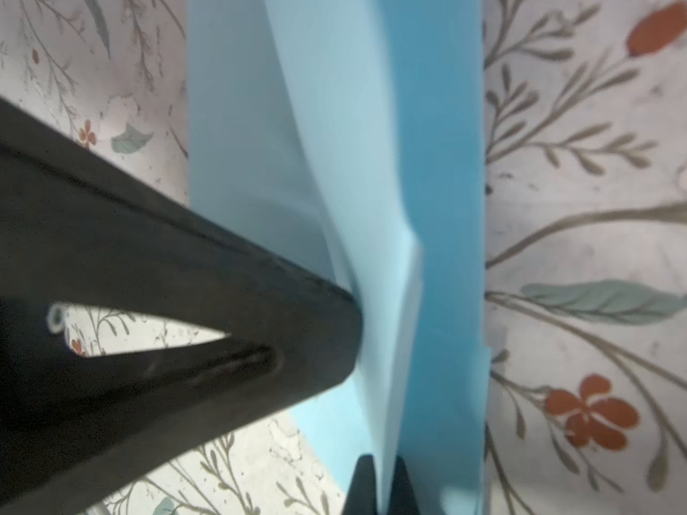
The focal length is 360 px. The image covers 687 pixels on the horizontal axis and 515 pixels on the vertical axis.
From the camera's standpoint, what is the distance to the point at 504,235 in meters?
0.07

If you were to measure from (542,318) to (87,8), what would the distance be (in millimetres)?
209

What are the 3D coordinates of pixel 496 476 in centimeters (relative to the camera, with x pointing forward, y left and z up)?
(7.8, -3.6, -4.8)

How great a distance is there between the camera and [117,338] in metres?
0.18

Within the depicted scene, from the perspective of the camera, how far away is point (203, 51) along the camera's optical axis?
0.417 feet

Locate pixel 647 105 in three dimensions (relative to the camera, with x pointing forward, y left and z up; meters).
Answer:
(0.058, -0.054, 0.025)

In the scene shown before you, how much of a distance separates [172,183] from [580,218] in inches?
5.30

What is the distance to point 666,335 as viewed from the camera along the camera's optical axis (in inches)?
2.29

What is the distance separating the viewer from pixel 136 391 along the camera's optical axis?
0.07 meters

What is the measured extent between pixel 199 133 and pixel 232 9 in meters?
0.04

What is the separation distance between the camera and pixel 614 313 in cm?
6.3

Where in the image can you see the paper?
[445,183]

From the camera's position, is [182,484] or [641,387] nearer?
[641,387]

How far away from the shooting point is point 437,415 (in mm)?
84

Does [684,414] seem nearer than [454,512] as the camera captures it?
Yes

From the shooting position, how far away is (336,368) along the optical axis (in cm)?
6.8

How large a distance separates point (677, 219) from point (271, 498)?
0.14 m

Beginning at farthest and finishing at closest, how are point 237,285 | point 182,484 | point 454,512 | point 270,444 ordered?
point 182,484
point 270,444
point 454,512
point 237,285
